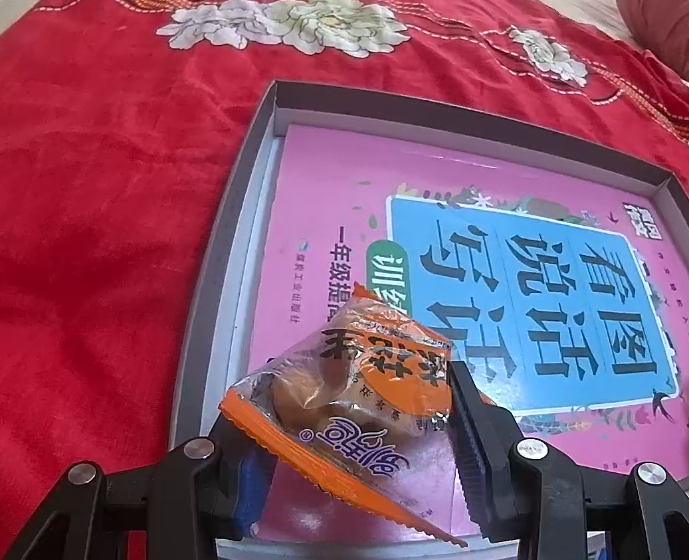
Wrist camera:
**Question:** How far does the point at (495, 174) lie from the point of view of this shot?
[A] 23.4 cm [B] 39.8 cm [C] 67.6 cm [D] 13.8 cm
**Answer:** [A]

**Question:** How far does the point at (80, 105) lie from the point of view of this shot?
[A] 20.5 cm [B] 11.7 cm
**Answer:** [A]

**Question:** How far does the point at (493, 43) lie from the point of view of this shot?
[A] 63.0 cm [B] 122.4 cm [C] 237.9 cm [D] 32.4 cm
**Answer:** [D]

